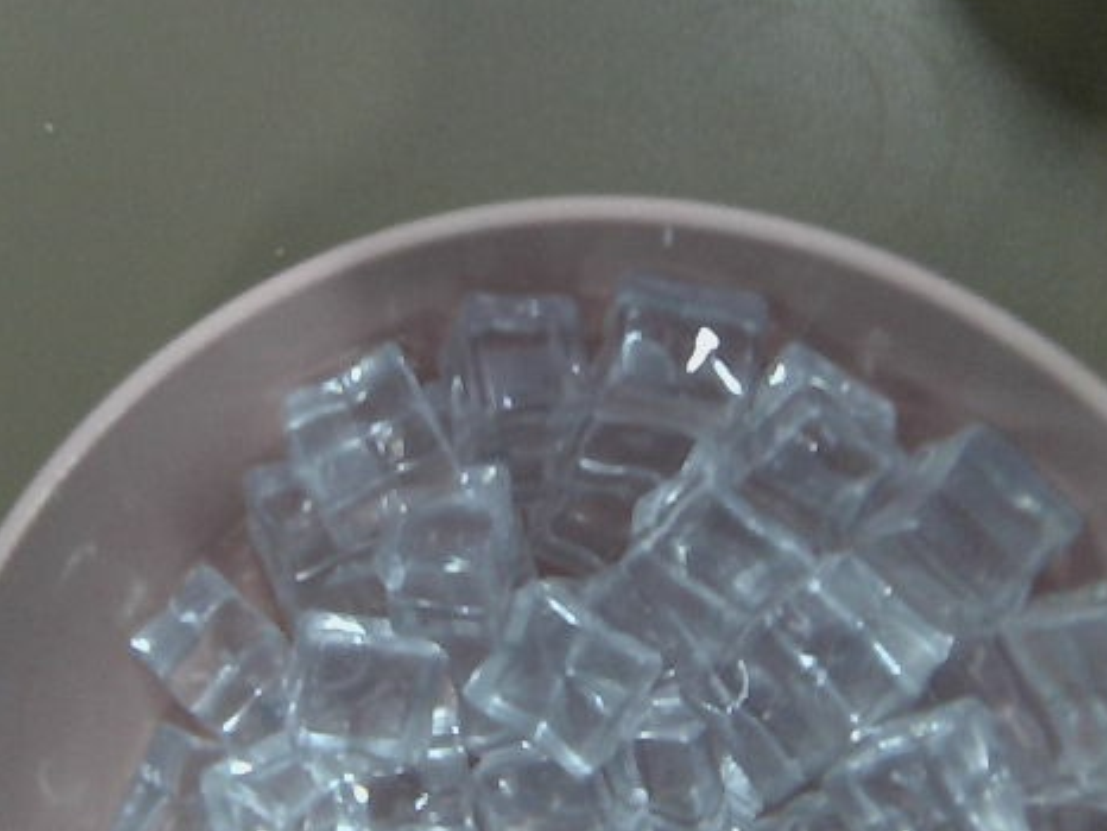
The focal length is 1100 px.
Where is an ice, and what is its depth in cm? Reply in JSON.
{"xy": [217, 651], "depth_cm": 19.3}
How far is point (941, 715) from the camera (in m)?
0.17
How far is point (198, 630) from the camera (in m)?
0.19
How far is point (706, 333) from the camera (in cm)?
17.3
